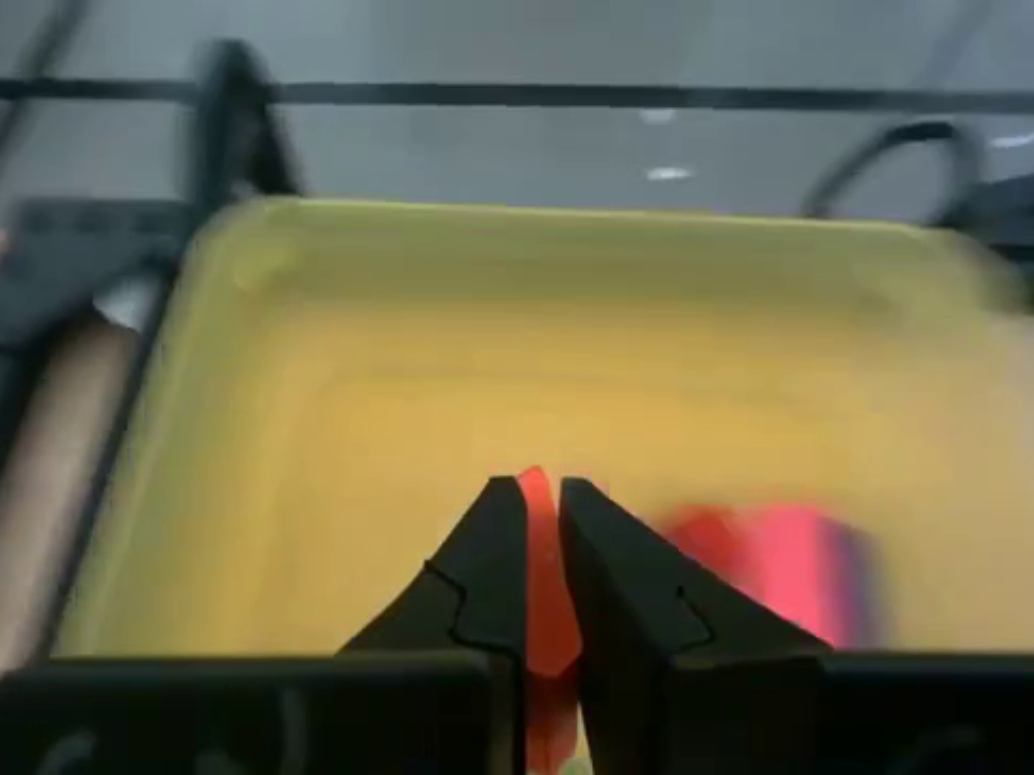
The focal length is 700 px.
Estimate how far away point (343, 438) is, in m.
0.215
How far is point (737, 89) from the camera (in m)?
1.509
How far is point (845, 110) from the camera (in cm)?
147.0
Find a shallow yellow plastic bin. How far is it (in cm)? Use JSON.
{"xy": [703, 358], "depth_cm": 22.5}
